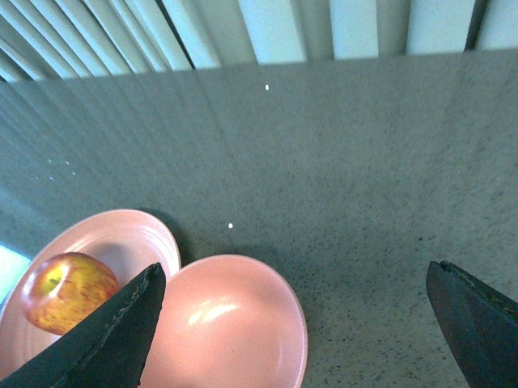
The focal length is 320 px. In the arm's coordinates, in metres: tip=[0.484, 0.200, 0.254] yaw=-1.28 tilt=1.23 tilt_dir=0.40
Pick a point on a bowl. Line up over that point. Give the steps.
Bowl: at (226, 323)
Going straight down, the gripper lands at: (338, 380)
Gap right in the image ≈ -0.090 m
Gap up in the image ≈ 0.048 m
Image right, in the arm's axes = (cos(yaw), sin(yaw)) = (cos(-1.28), sin(-1.28)) = (0.287, -0.958)
Image up, in the arm's axes = (-sin(yaw), cos(yaw)) = (0.958, 0.287)
Move = gap right * image right + gap up * image up = -0.090 * (0.287, -0.958) + 0.048 * (0.958, 0.287) = (0.020, 0.100) m
Target = tip + move = (0.484, 0.200) + (0.020, 0.100) = (0.504, 0.300) m
Length of the move = sqrt(0.020^2 + 0.100^2) = 0.102 m
Lined up before the move (within 0.02 m)? 0.102 >= 0.02, so no
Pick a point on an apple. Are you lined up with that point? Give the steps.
Apple: at (65, 291)
Going straight down, the gripper lands at: (338, 380)
Gap right in the image ≈ -0.210 m
Gap up in the image ≈ 0.062 m
Image right, in the arm's axes = (cos(yaw), sin(yaw)) = (cos(-1.28), sin(-1.28)) = (0.287, -0.958)
Image up, in the arm's axes = (-sin(yaw), cos(yaw)) = (0.958, 0.287)
Move = gap right * image right + gap up * image up = -0.210 * (0.287, -0.958) + 0.062 * (0.958, 0.287) = (-0.001, 0.219) m
Target = tip + move = (0.484, 0.200) + (-0.001, 0.219) = (0.483, 0.419) m
Length of the move = sqrt((-0.001)^2 + 0.219^2) = 0.219 m
Lined up (within 0.02 m)? 0.219 >= 0.02, so no
